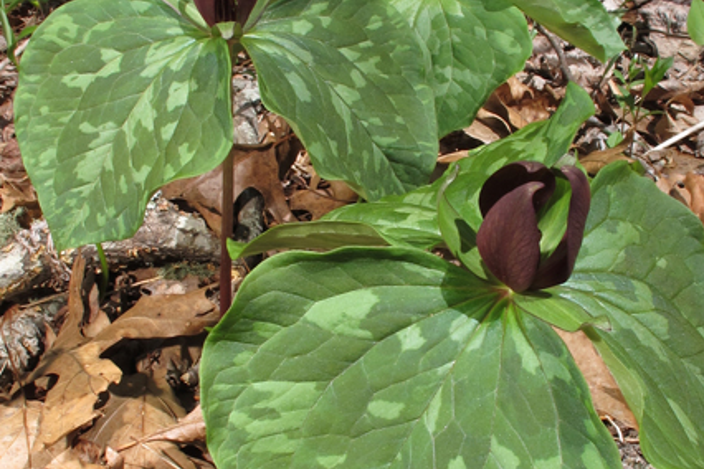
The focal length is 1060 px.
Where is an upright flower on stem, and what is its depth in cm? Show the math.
Position in the image: (523, 227)
Opposite edges: (521, 291), (537, 161)
Size in the image = sqrt((537 - 521)^2 + (291 - 161)^2) = 131 px
Physical size ≈ 3.7 cm
Depth = focal length * physical size / size in the image = 1060 * 3.7 / 131 = 29.9 cm
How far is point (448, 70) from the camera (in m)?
0.449
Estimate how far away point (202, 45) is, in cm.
39.0
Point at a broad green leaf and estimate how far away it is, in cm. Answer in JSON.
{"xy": [400, 438], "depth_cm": 30.2}
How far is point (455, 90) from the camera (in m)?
0.449
